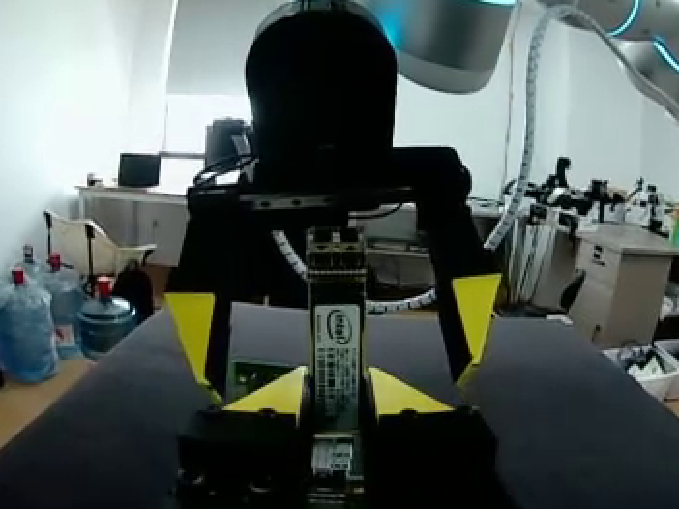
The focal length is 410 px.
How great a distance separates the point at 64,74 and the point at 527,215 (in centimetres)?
311.6

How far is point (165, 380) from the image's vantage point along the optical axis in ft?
1.35

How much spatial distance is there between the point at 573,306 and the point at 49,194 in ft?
10.24

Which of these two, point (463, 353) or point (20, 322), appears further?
point (20, 322)

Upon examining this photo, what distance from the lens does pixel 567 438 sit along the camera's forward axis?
1.115 ft

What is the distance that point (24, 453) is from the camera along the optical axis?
23.9cm

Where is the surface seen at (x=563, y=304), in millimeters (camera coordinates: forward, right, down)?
(1390, 858, 209)

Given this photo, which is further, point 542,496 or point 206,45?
point 206,45

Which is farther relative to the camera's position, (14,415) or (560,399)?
(14,415)

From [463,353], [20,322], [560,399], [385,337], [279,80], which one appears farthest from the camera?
[20,322]

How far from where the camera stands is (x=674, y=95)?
379mm

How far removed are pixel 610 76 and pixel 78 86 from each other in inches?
156.06

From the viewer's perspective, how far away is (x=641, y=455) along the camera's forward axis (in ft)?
0.95

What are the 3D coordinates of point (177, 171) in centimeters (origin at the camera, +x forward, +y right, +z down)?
(297.6, -128.1, -63.7)

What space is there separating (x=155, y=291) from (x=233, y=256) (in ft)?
9.37

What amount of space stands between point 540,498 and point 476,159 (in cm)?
287.8

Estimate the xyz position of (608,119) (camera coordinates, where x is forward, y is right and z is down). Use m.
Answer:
(2.569, 2.131, -1.015)

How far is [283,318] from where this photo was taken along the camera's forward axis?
0.62 meters

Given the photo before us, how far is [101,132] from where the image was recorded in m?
2.55

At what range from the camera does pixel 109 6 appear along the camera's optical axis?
223.3cm

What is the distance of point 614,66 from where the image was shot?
246.0 cm

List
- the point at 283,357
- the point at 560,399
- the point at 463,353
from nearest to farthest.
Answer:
the point at 463,353 < the point at 560,399 < the point at 283,357

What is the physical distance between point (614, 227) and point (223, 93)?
2.92 m
